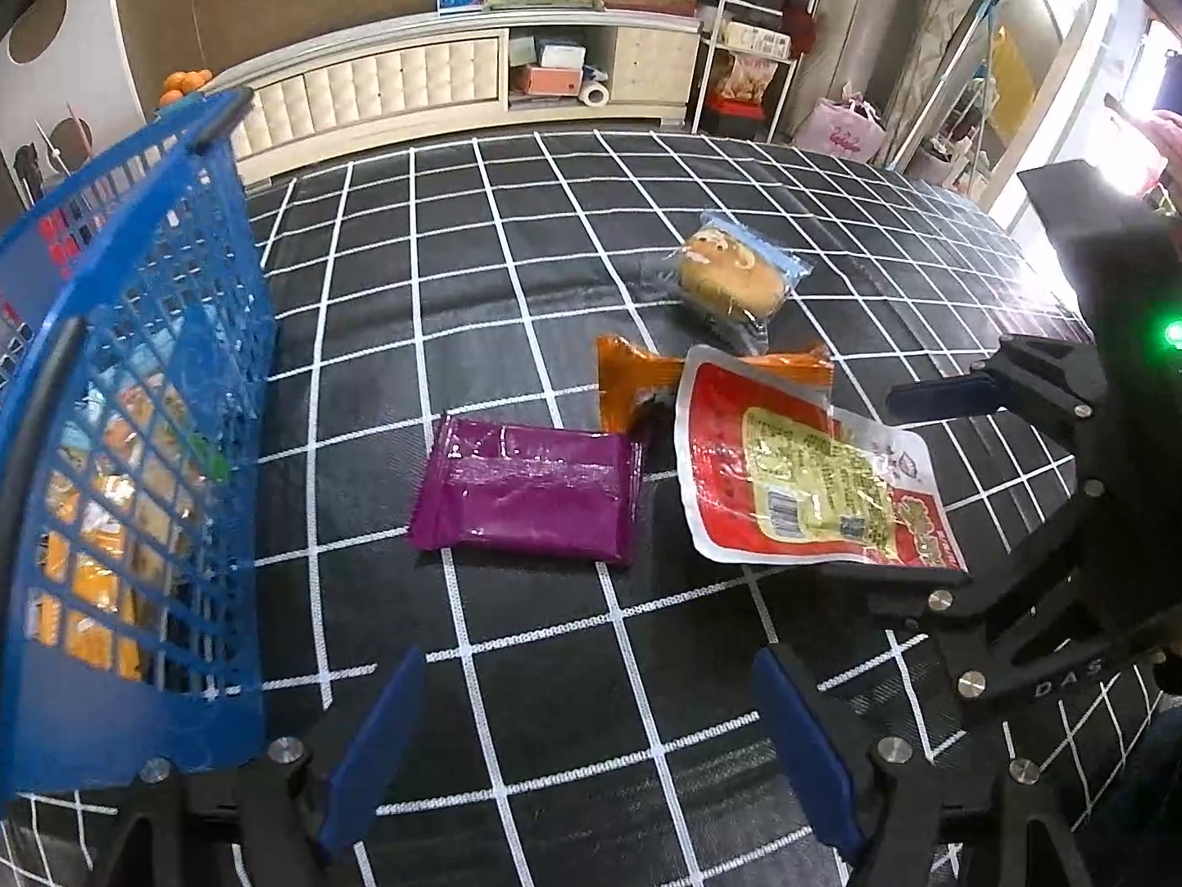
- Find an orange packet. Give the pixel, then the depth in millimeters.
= 645,375, 175 mm
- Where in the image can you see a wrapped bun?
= 731,276
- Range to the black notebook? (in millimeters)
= black notebook not visible
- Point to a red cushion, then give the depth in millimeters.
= no red cushion visible
